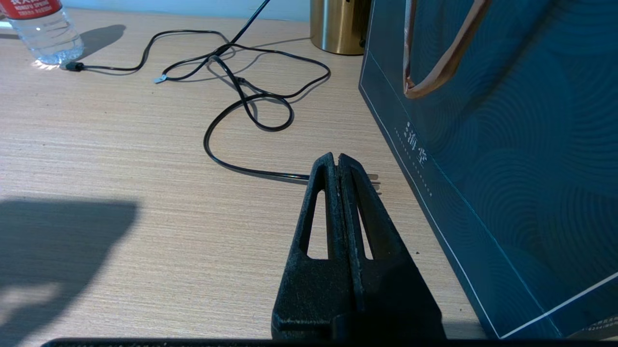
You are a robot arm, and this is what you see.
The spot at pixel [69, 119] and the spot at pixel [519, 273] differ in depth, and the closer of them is the spot at pixel [519, 273].
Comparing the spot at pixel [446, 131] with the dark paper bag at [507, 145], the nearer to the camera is the dark paper bag at [507, 145].
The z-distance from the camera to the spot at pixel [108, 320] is 21.3 centimetres.
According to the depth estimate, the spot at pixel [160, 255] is 24.9 centimetres from the camera.
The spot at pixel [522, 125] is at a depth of 16.7 centimetres.
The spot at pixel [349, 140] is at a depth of 35.5 centimetres.
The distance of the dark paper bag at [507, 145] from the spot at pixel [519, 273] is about 7.7 centimetres.
